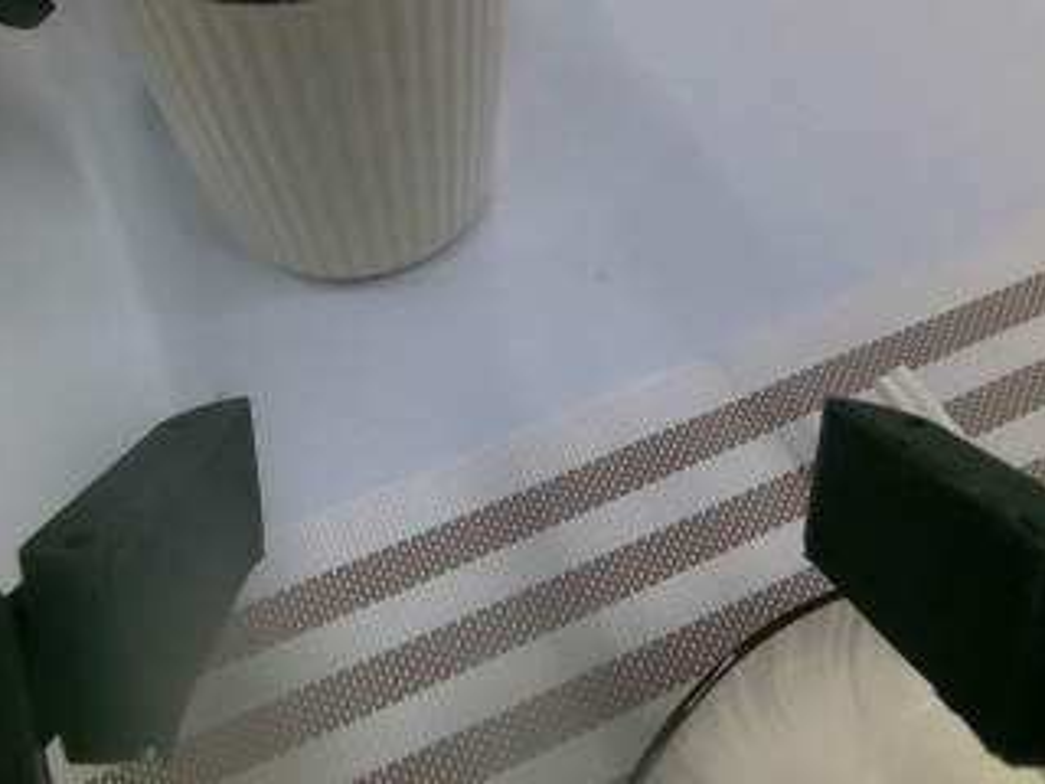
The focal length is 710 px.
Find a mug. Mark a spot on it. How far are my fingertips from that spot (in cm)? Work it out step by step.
Where the fingertips would meet: at (524, 446), depth ≈ 11.2 cm
Mug: at (324, 132), depth ≈ 14.7 cm
Ahead = object depth − fingertip depth = 14.7 − 11.2 = 3.5 cm
Right of the fingertips ≈ -3.9 cm
Down from the fingertips ≈ -6.3 cm
Distance = √(ahead² + right² + down²) = √(3.5² + (-3.9)² + (-6.3)²) = 8.2 cm
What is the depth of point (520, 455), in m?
0.186
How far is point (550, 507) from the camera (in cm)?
18.1
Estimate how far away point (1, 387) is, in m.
0.194
